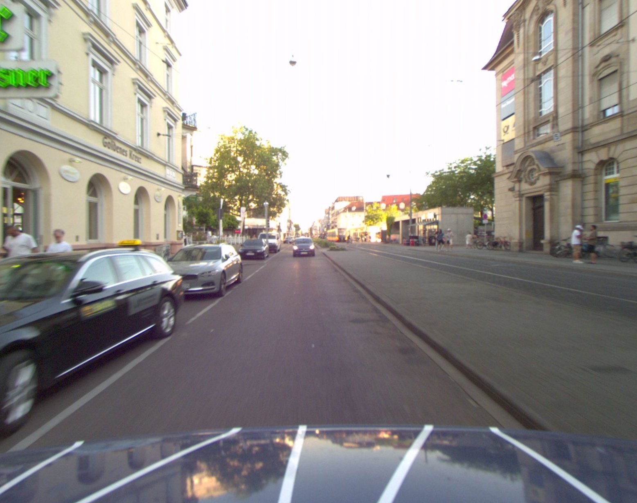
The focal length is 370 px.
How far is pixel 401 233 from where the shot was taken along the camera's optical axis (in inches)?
2545

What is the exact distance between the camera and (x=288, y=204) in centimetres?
5926

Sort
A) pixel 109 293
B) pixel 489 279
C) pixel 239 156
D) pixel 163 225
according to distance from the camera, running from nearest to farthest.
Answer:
pixel 109 293
pixel 489 279
pixel 163 225
pixel 239 156

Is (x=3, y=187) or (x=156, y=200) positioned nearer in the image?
(x=3, y=187)

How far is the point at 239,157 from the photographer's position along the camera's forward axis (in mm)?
48703

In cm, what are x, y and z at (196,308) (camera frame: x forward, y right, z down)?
(917, -304, 140)

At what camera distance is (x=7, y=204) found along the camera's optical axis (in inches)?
371

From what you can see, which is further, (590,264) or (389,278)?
(590,264)

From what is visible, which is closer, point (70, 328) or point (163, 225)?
point (70, 328)

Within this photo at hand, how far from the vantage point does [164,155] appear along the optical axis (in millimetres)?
19015

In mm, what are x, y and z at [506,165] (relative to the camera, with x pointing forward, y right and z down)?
(32437, 16028, -7443)

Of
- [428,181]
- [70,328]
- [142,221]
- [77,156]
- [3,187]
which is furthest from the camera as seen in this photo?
[428,181]

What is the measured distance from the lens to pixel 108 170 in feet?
44.5

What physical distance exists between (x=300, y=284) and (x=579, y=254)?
43.8 ft

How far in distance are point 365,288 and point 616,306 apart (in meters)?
5.59

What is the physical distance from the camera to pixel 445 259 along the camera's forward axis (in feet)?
77.5

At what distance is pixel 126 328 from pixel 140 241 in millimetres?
14043

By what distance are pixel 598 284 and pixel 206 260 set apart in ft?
40.7

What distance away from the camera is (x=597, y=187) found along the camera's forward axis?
22.0 m

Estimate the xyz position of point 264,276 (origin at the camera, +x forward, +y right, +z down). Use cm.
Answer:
(1580, -233, 106)

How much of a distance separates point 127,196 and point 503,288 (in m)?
14.2

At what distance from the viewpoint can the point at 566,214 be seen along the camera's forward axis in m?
23.5

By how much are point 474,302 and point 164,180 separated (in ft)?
52.7
